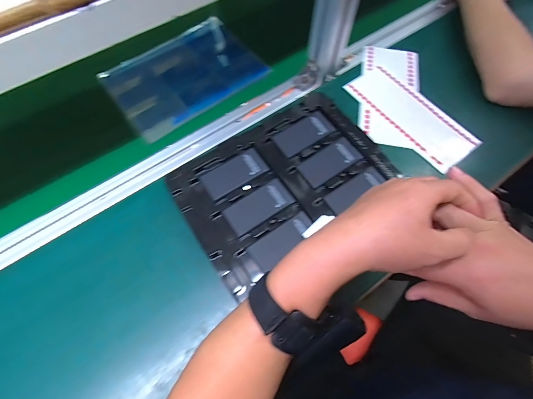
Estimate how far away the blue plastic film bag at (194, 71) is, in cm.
50.6
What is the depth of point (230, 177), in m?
0.399
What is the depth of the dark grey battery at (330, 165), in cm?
41.2
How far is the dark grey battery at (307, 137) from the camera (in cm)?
42.5
